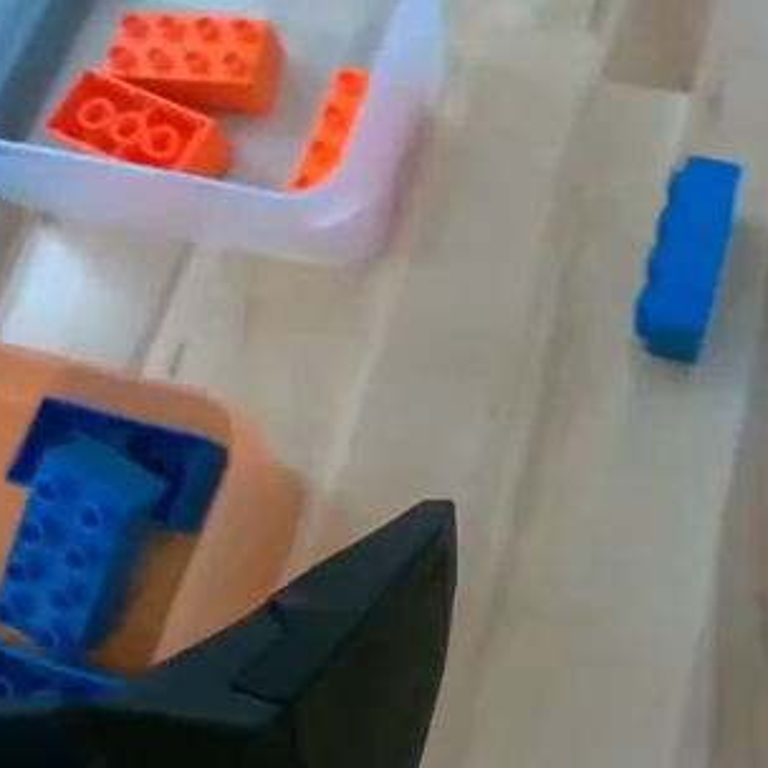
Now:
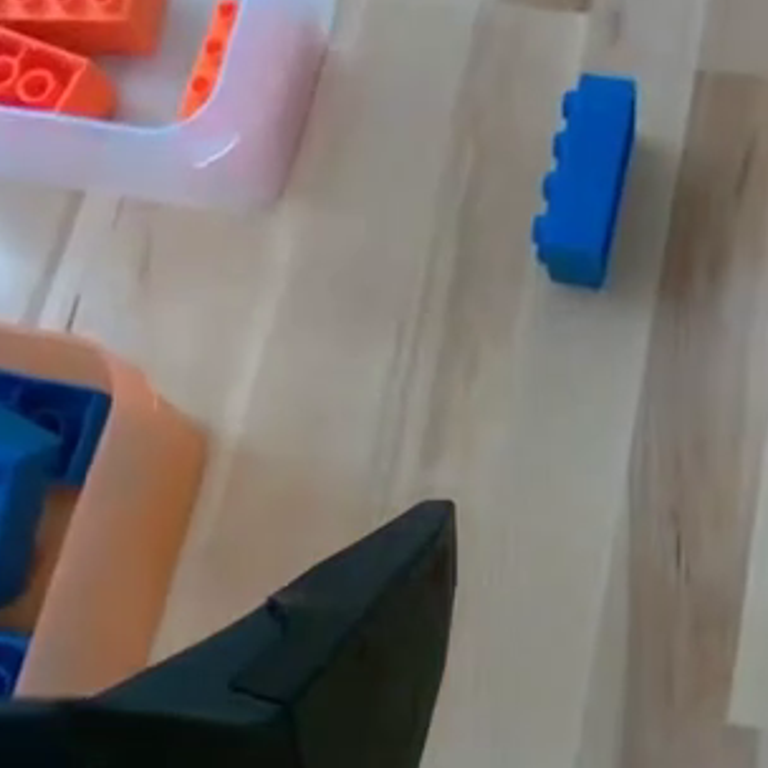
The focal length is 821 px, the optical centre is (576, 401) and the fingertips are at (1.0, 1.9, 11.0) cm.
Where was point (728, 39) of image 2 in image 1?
out of view
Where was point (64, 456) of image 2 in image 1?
[168, 500]
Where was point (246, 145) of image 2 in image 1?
[364, 212]
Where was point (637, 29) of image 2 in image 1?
[735, 109]
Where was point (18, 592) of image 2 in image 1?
[113, 633]
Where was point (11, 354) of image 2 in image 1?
[128, 401]
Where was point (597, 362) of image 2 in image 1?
[690, 437]
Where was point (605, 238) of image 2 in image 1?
[704, 316]
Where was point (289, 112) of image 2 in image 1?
[399, 178]
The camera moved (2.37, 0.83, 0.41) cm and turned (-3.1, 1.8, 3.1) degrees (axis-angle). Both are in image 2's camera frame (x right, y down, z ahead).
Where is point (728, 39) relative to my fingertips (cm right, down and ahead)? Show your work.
Same point in image 1: out of view, so can't triangulate
Estimated depth ≈ 31.5 cm
Right of the camera = (x - centre x) × depth / focal length = (728 - 576) × 31.5 / 821 = 5.8 cm
Down from the camera = (y - centre y) × depth / focal length = (39 - 401) × 31.5 / 821 = -13.9 cm
Offset = (right, down, depth) - fingertips = (5.8, -13.9, 31.5) - (1.0, 1.9, 11.0) = (4.8, -15.8, 20.5) cm
Would the fingertips close on that exact spot? no
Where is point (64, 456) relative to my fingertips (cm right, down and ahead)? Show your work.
Same point in image 1: (168, 500)
Lens distortion: small
Corrected for the turn = (168, 500) rotated by (3.1, -1.8, -3.1) degrees = (143, 479)
Parallax in x = 143 - 64 = 79 px
Pixels from centre = 143 - 576 = -433 px
Depth = (focal length × move right - pixels from centre × move ahead) / parallax = (821 × 2.37 - (-433) × 0.41) / 79 = (1945.77 - (-177.53)) / 79 = 2123.3 / 79 = 26.9 cm
Right of the camera ≈ -16.9 cm
Down from the camera ≈ 1.8 cm
Offset = (right, down, depth) - fingertips = (-16.9, 1.8, 26.9) - (1.0, 1.9, 11.0) = (-17.9, -0.1, 15.9) cm
Would the fingertips close on that exact spot? no
